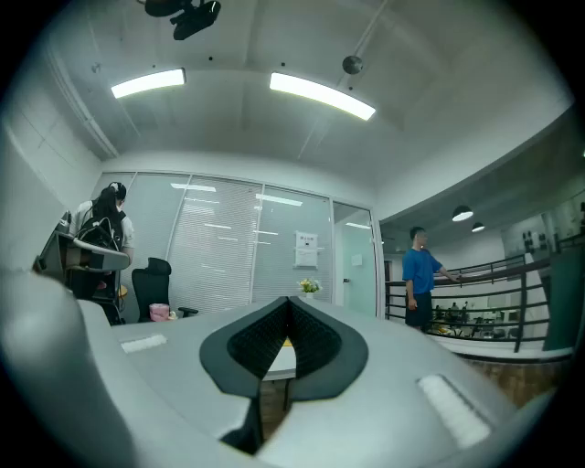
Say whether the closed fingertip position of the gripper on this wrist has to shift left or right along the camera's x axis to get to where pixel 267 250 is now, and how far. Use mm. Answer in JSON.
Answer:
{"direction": "left", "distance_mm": 298}

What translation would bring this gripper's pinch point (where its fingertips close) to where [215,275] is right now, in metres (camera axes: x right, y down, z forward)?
(-0.878, 0.454, 1.332)

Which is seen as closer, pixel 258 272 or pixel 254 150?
pixel 258 272

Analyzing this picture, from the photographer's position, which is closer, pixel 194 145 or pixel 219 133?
pixel 194 145

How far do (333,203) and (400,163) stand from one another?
4.732 ft

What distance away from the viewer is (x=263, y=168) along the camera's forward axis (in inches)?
77.14

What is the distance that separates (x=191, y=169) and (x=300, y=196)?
5.454 ft

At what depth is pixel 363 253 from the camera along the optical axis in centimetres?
220.5

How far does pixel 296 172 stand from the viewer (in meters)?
2.108

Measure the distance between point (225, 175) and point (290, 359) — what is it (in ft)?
6.871

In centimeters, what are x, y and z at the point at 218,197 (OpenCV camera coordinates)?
(-96.5, -44.8, 167.8)

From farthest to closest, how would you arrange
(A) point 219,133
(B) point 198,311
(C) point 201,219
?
(A) point 219,133
(C) point 201,219
(B) point 198,311

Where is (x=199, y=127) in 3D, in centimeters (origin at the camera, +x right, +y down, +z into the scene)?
(-163.3, -184.9, 182.9)

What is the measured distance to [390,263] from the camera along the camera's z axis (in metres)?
3.638

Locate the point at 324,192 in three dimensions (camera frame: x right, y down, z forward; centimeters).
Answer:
(51.8, -63.7, 215.6)

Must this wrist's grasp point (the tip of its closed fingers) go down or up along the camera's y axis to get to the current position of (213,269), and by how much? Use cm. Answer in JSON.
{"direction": "down", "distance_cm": 38.2}

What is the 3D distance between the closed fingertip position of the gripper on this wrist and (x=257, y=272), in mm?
1594

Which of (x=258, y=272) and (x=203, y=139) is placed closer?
(x=258, y=272)

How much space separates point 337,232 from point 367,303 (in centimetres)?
133.2

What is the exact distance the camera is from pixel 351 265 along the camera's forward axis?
2.093 meters

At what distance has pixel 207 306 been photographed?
4.318ft

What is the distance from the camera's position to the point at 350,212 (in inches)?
91.40

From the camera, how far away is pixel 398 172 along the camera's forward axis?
77.13 inches

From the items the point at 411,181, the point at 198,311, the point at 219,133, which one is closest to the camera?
the point at 198,311

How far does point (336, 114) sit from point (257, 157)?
1.432 meters

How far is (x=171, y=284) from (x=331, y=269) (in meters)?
2.053

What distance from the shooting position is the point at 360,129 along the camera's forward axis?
197.7cm
